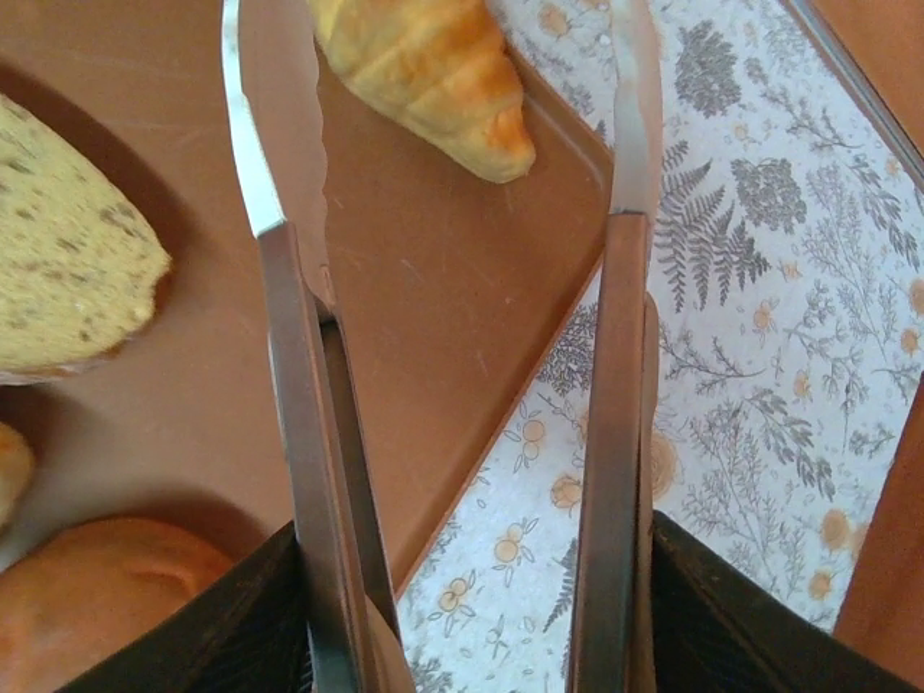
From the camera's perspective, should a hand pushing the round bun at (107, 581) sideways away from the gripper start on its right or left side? right
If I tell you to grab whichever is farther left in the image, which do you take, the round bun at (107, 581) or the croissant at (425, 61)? the round bun
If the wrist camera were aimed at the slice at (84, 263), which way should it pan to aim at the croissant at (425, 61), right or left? right
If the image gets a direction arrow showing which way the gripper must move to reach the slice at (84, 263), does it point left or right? left
